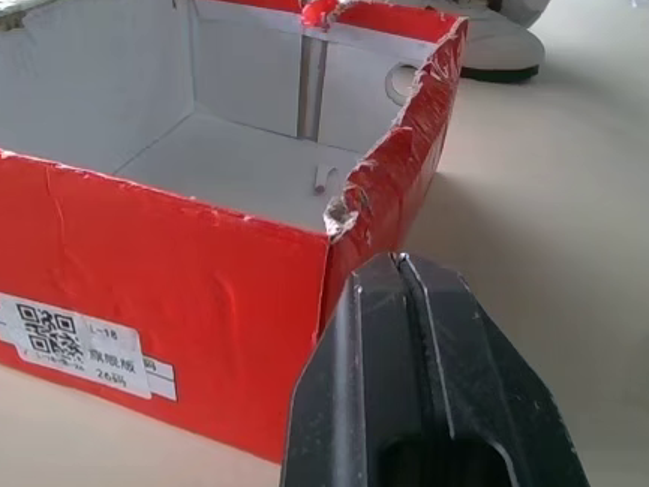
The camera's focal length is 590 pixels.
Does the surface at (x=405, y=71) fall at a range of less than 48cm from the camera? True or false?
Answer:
True
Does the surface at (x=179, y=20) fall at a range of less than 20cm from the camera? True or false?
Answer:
False
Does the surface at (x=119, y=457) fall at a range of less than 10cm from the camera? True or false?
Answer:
False
